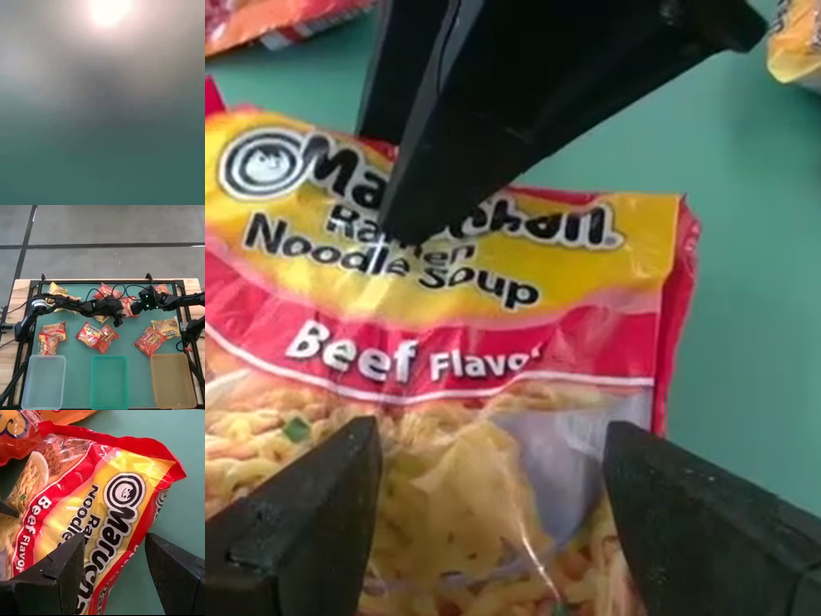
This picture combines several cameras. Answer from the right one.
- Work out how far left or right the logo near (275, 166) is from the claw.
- Left: 4.5 cm.
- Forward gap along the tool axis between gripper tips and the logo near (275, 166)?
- Roughly 3.8 cm.
